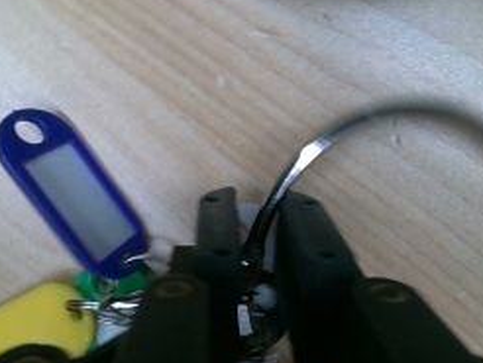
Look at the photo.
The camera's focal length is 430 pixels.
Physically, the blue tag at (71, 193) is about 0.048 m in length.
